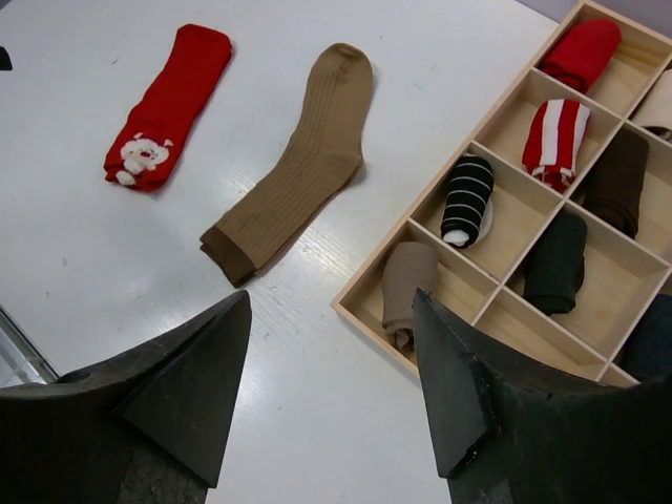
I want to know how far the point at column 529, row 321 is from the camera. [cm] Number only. 39.7
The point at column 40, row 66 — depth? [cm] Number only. 57.1
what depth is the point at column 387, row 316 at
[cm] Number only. 38.0
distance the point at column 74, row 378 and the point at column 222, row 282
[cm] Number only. 39.2
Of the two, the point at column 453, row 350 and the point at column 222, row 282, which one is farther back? point at column 222, row 282
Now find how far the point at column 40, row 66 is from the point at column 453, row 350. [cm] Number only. 71.2
